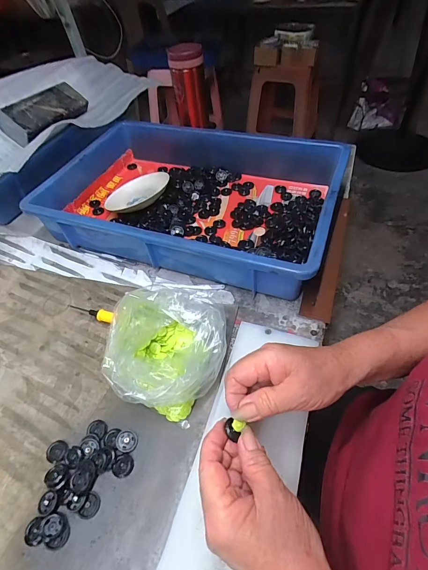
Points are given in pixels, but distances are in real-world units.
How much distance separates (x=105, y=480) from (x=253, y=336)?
208 mm

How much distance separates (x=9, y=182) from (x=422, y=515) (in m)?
0.64

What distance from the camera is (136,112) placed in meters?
1.53

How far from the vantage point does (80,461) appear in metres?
0.30

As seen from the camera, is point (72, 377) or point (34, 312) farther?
point (34, 312)

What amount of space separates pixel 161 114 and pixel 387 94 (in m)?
1.16

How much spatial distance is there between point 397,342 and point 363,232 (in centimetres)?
116.9

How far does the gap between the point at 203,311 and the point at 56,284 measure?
232 millimetres

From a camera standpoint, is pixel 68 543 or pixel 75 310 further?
pixel 75 310

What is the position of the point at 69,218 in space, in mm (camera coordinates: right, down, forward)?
(-197, -90, 433)

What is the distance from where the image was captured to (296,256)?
0.42 metres

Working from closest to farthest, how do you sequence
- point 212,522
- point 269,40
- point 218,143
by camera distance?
point 212,522
point 218,143
point 269,40

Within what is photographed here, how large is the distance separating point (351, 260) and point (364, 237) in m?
0.15

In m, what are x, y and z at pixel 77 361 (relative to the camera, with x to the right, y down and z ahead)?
(-0.162, 0.092, 0.378)

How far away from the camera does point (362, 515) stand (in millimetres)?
239

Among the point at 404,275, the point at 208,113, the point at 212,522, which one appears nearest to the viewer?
the point at 212,522

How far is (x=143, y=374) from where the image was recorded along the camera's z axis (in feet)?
1.02

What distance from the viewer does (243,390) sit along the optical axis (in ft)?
0.87

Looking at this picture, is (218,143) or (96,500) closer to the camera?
(96,500)

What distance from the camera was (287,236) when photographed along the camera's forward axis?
17.97 inches

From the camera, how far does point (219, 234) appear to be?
0.49 meters

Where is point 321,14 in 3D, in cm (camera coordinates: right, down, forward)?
(40.6, -102.4, 120.3)

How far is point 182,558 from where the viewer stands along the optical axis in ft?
0.83
